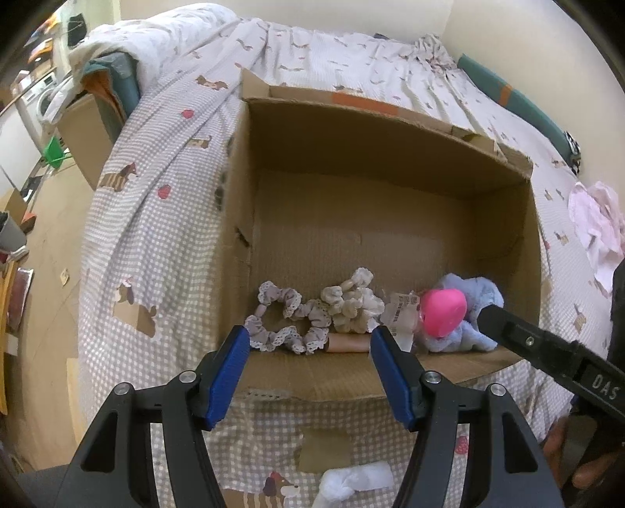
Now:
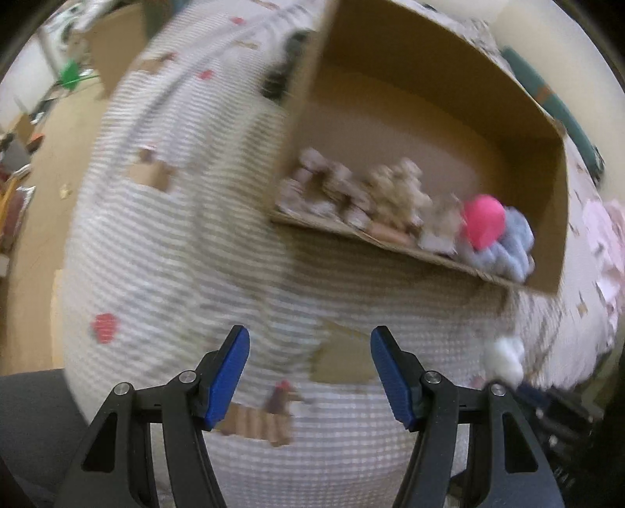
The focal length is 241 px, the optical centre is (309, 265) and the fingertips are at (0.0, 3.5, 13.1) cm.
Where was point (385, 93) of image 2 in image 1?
[331, 191]
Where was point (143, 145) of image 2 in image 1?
[122, 280]
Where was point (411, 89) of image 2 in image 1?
[358, 176]
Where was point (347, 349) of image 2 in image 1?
[324, 445]
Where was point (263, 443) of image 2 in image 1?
out of view
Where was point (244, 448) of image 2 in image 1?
out of view
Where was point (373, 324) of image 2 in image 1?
[344, 423]
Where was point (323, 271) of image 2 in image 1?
[291, 391]
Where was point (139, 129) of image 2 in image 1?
[116, 260]
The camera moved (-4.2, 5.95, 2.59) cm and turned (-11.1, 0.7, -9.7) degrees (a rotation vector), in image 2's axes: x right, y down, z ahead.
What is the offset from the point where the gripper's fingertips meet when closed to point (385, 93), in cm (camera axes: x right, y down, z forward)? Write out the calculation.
Same point in image 1: (331, 191)
Lens distortion: too large to triangulate
Depth ≈ 19.0 cm
Right of the camera ≈ 7.7 cm
Down from the camera ≈ -17.5 cm
From the fingertips = (right, down, depth) - fingertips = (7.7, -17.5, 19.0) - (0.0, 3.5, 13.1) = (7.7, -21.0, 5.9) cm
If I closed now, would that point be between the fingertips? no
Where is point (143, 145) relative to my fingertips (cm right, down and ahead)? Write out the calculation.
Same point in image 1: (122, 280)
Lens distortion: too large to triangulate
Depth ≈ 17.0 cm
Right of the camera ≈ -16.1 cm
Down from the camera ≈ -11.7 cm
From the fingertips = (right, down, depth) - fingertips = (-16.1, -11.7, 17.0) - (0.0, 3.5, 13.1) = (-16.1, -15.2, 3.9) cm
If I closed now, would that point be between the fingertips? no
